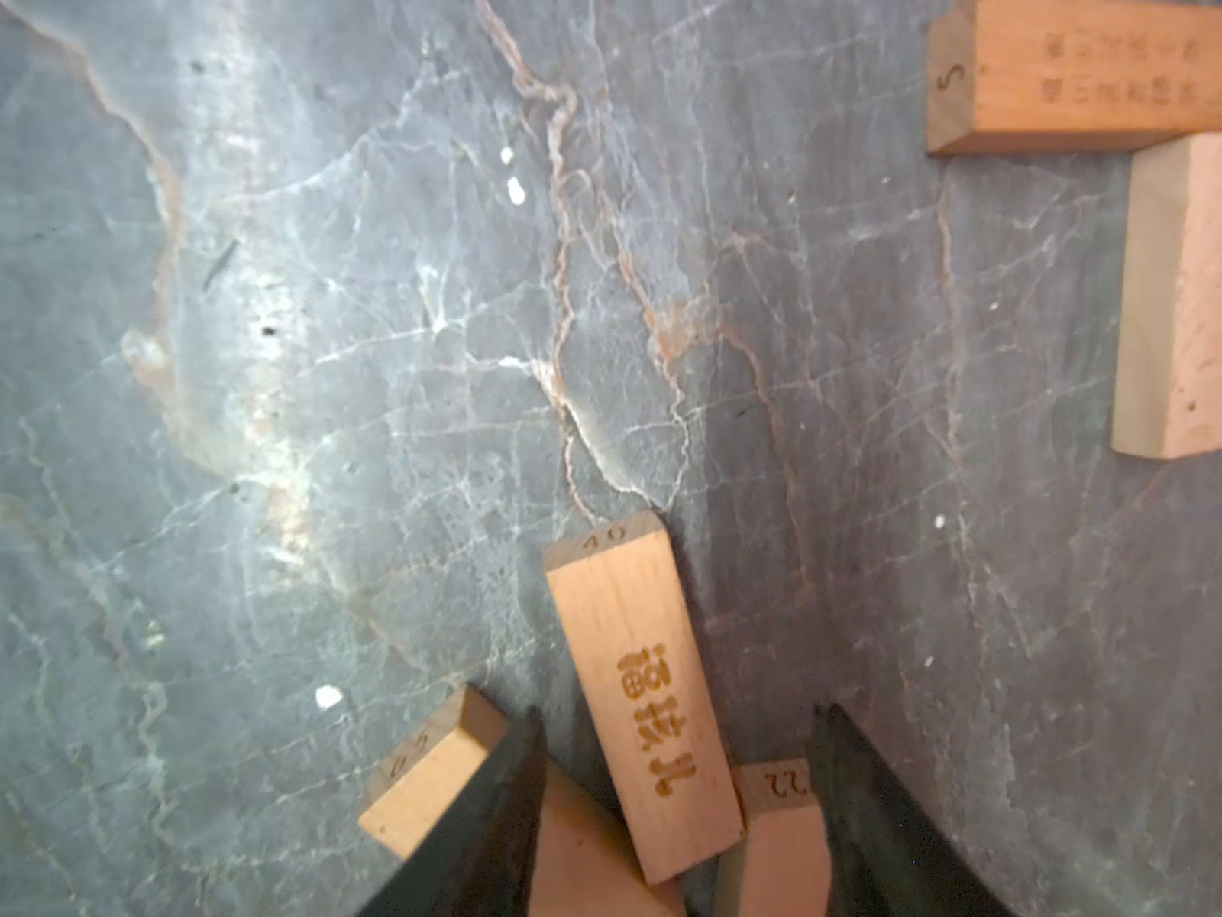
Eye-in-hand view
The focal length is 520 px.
Question: Let me know the length of the marked block at x=609, y=571. [mm]
Answer: 74 mm

Question: How wide must the gripper open to fit around the marked block at x=609, y=571? [mm]
Answer: 24 mm

